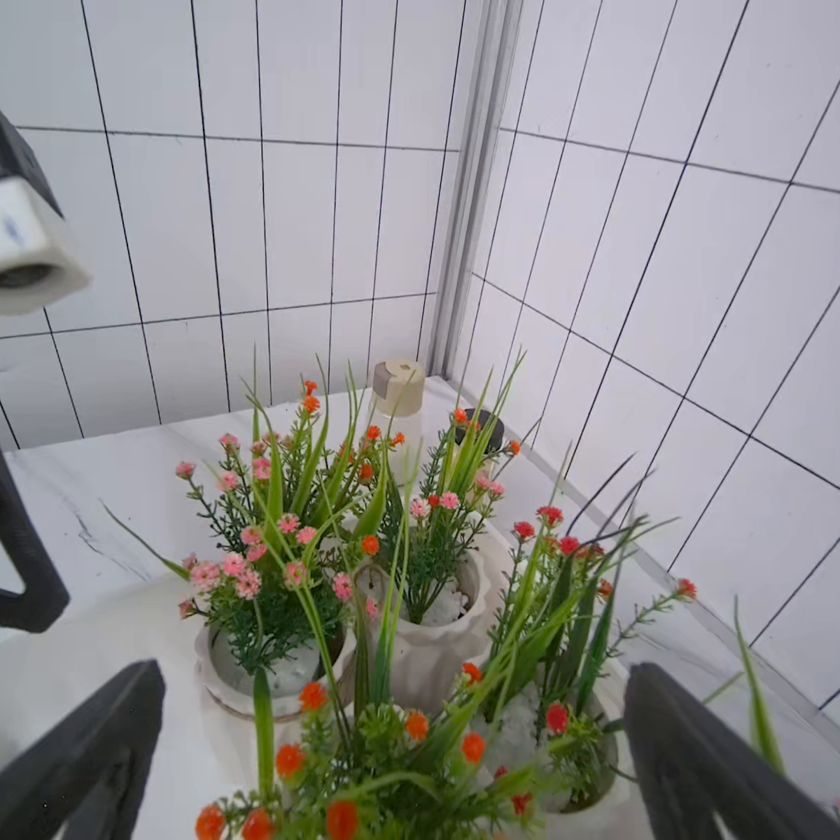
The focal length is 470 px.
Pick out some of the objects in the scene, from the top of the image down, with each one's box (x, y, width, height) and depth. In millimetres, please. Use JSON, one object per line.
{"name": "white bottle", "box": [370, 359, 56, 126], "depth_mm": 422}
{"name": "potted artificial flower", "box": [360, 376, 160, 334], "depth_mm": 272}
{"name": "potted artificial flower", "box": [131, 382, 241, 335], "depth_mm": 225}
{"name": "potted artificial flower", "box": [461, 506, 235, 330], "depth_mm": 207}
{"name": "potted artificial flower", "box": [195, 522, 339, 318], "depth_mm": 148}

